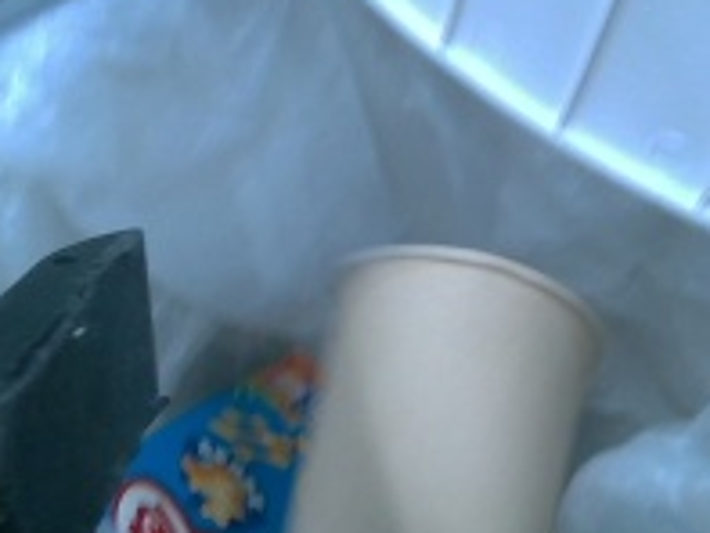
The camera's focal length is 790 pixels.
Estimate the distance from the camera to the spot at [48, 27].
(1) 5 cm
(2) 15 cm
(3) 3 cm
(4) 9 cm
2
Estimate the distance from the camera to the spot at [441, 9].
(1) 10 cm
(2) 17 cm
2
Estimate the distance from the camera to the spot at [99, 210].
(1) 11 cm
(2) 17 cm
2
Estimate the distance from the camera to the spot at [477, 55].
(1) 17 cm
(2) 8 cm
1
